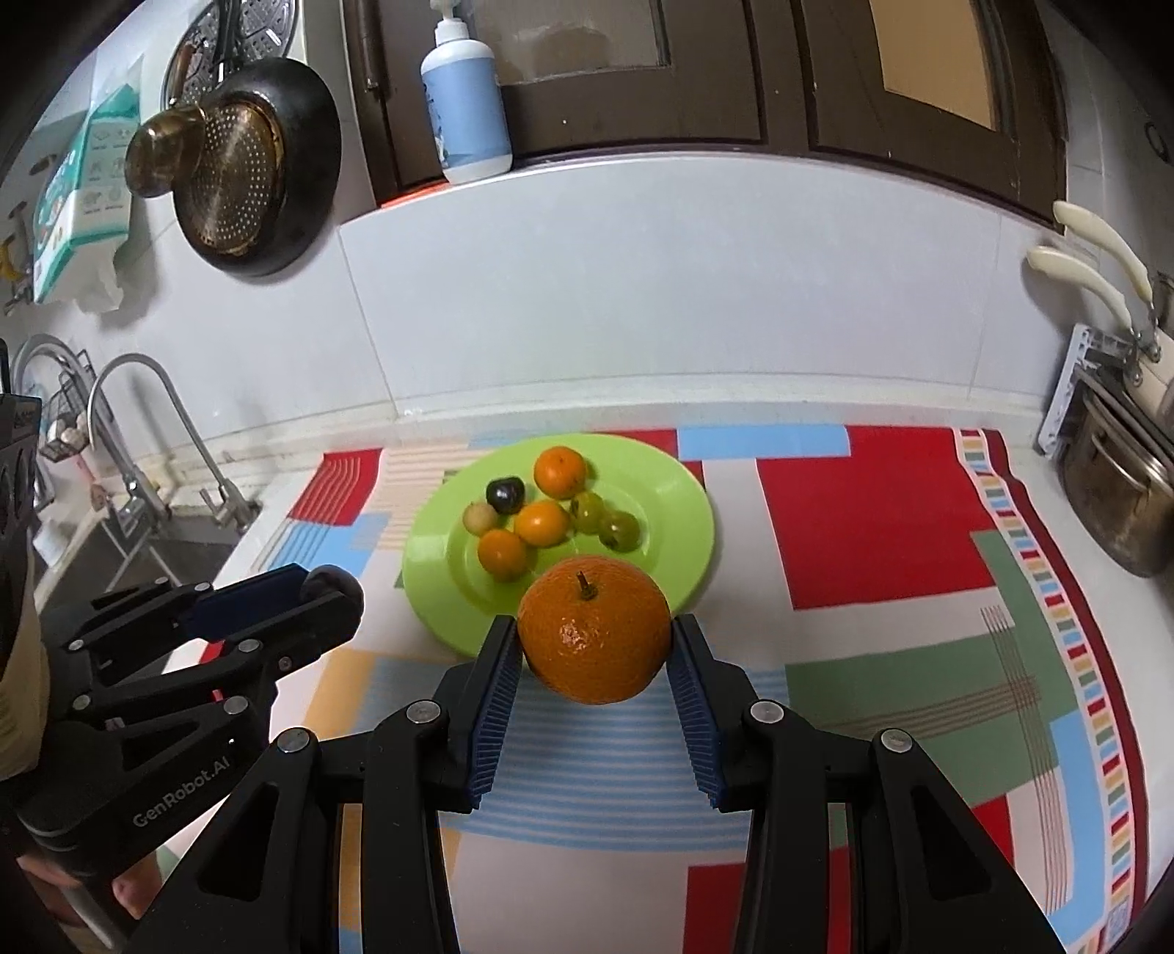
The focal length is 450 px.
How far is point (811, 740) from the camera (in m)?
0.067
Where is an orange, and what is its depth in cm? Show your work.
Pixel: (593, 621)
Endpoints: (518, 629), (669, 629)
Size in pixels = 669 - 518 = 151 px
Physical size ≈ 3.8 cm
Depth = focal length × physical size / size in pixels = 450 × 3.8 / 151 = 11.3 cm
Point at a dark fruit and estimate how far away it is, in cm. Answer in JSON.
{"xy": [507, 492], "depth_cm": 33.3}
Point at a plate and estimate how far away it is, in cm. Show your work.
Pixel: (637, 478)
Endpoints: (402, 568), (709, 503)
Size in pixels = √((709 - 402)² + (568 - 503)²) = 314 px
Physical size ≈ 22.0 cm
Depth = focal length × physical size / size in pixels = 450 × 22.0 / 314 = 31.5 cm
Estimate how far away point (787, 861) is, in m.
0.043
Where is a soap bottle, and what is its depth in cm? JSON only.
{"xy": [483, 133], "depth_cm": 25.3}
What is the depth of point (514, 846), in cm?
17.2
